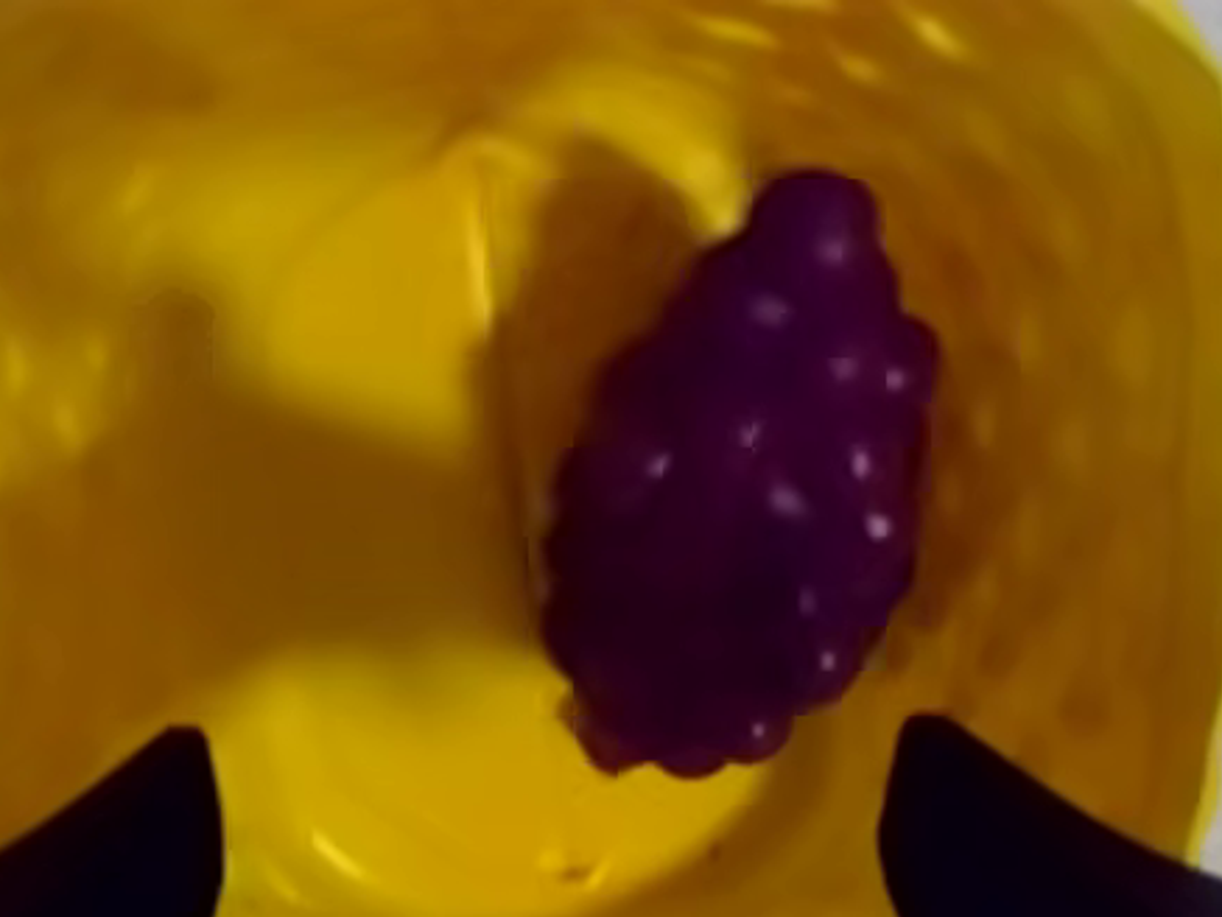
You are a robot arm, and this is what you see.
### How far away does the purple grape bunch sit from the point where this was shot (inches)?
Close to 7.0 in.

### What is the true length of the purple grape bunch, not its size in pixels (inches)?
I make the purple grape bunch about 4.3 in.

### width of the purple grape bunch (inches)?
2.4 in or so.

